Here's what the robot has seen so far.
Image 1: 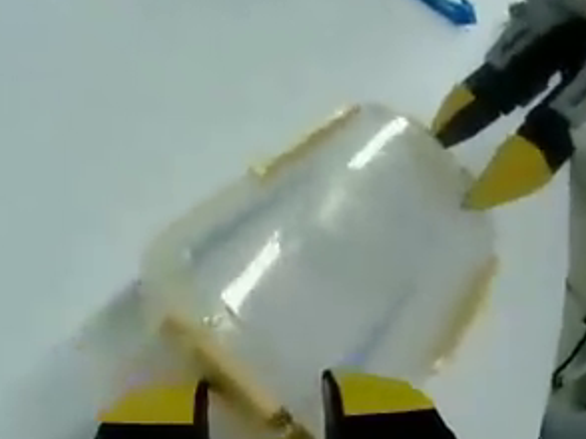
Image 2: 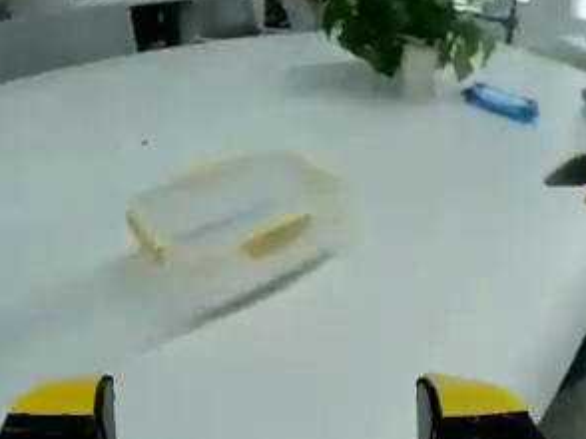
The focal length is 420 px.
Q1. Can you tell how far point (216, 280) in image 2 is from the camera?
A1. 14.8 inches

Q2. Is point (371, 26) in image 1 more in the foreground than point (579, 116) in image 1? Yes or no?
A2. no

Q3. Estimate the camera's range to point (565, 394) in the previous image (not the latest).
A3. 58.1 inches

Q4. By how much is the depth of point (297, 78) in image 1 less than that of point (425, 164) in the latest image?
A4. 10.3 inches

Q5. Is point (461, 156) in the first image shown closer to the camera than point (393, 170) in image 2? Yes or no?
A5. yes

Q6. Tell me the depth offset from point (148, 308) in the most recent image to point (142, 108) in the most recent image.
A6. 15.1 inches

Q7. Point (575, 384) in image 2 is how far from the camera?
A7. 11.1 inches

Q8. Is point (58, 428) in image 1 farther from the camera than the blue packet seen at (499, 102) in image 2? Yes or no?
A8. no

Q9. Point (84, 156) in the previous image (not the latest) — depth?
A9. 8.2 inches

